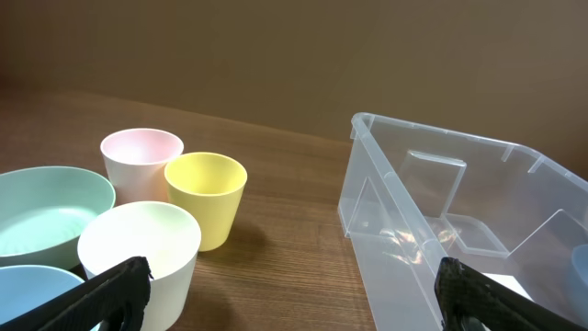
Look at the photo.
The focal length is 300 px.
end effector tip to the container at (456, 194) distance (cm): 44.5
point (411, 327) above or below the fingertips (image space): below
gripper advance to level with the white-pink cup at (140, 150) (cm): 22.3
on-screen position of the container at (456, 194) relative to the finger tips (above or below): above
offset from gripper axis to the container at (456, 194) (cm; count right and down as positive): [25.1, 17.0]
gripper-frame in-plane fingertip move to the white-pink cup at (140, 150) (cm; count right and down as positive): [-16.6, 5.3]
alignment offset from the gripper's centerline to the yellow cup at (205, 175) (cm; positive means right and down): [-9.7, 7.9]
